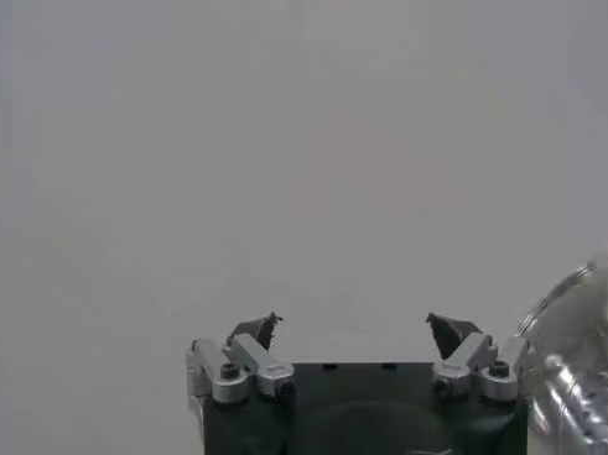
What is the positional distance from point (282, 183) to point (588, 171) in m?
0.372

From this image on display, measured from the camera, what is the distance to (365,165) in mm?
483

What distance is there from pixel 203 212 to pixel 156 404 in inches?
9.34

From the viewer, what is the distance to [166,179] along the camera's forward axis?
1.622 feet

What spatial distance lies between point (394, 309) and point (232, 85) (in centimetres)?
32.9

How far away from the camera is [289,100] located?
488 mm

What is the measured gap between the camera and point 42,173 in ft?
1.646

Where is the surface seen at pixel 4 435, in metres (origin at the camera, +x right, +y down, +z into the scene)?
(-0.355, 0.248, 0.505)

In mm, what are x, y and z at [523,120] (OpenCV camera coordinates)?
(266, -130, 475)

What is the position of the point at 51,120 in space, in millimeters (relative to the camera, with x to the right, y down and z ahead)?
(-299, -127, 502)

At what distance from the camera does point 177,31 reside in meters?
0.497

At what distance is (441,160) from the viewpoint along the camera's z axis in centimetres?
47.8

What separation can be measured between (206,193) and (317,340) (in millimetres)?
219

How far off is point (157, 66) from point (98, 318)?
30.9 centimetres

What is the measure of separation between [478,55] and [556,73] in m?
0.099

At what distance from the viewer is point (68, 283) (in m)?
0.501

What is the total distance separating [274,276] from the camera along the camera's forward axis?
0.487m

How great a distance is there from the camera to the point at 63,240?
1.643 feet
